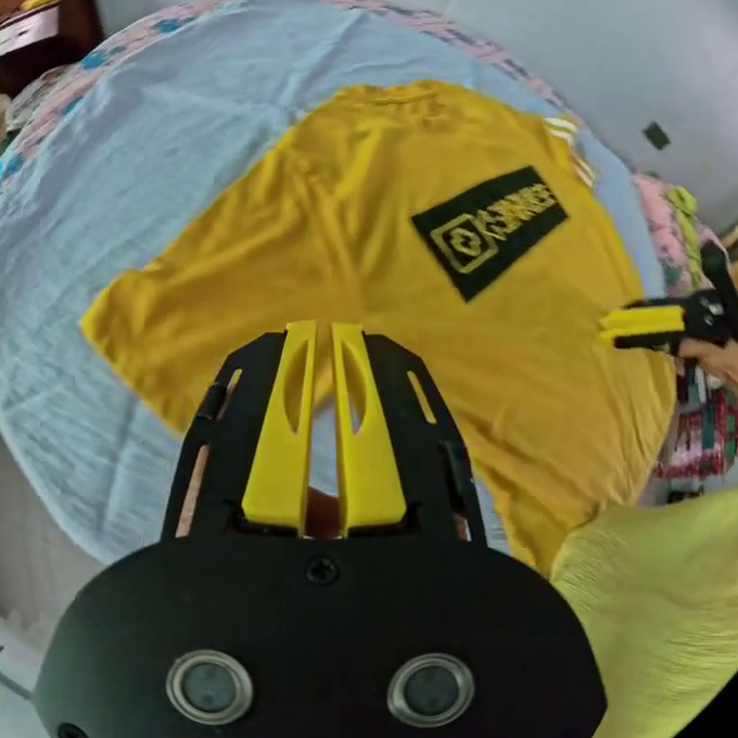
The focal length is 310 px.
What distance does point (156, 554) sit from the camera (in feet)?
0.149

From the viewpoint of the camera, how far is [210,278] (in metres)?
0.253

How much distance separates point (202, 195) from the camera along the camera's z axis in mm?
266

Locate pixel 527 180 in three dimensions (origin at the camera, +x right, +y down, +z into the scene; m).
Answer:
(0.298, -0.319, 0.446)

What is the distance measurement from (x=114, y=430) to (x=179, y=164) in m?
0.305

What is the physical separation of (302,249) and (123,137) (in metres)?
0.307

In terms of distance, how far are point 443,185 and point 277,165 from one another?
22.4 centimetres

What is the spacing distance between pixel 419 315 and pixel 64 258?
396 millimetres

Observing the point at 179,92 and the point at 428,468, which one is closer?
the point at 428,468

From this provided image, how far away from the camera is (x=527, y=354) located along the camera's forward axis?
366 millimetres

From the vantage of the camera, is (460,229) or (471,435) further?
(460,229)

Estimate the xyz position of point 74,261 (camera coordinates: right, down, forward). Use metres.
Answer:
(-0.306, -0.106, 0.209)

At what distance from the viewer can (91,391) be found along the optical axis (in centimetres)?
20.7

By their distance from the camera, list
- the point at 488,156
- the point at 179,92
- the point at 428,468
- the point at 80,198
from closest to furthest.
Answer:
the point at 428,468, the point at 80,198, the point at 179,92, the point at 488,156

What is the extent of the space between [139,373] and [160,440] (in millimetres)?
62

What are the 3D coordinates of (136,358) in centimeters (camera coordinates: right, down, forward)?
(-20.5, -0.4, 22.2)

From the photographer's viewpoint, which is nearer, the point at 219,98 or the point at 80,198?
the point at 80,198

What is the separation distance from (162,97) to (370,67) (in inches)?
14.80

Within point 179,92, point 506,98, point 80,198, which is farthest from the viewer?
point 506,98

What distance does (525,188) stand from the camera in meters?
0.436

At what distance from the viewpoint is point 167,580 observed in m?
0.042

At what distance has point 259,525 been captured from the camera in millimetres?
62

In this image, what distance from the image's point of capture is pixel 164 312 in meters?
0.235
